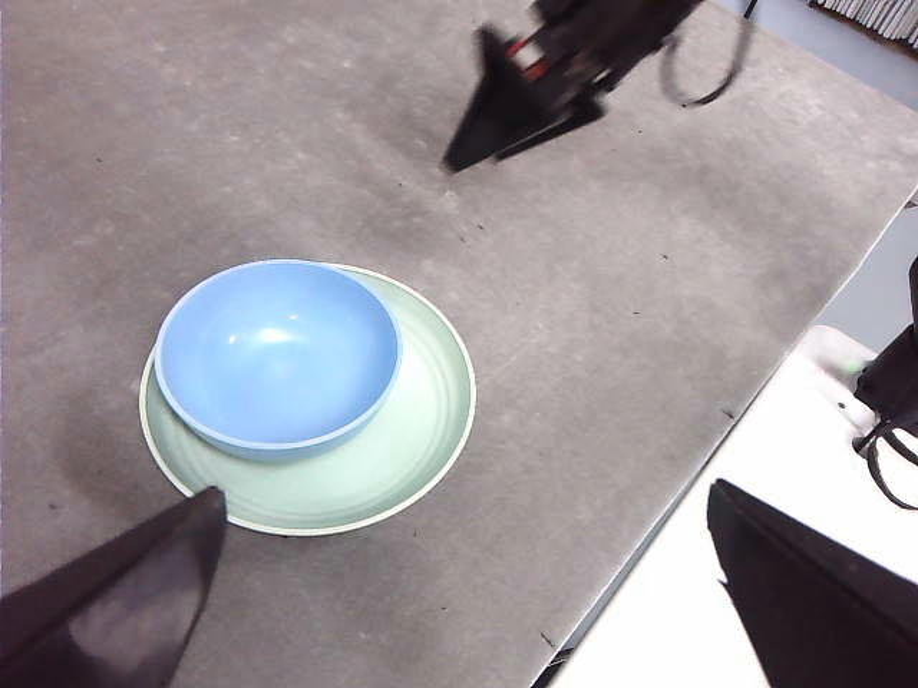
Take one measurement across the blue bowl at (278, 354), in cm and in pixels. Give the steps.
Real size: about 13.6 cm
Opposite edges: (199, 434), (353, 279)
Apparent size = sqrt((353 - 199)^2 + (434 - 279)^2) = 218 px
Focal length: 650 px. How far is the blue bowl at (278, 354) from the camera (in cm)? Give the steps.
Distance = focal length * real size / apparent size = 650 * 13.6 / 218 = 40.6 cm
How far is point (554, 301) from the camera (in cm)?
51.4
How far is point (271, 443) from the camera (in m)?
0.36
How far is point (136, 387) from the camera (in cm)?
41.1
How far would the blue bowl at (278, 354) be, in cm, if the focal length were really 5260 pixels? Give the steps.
Distance = focal length * real size / apparent size = 5260 * 13.6 / 218 = 328.1 cm
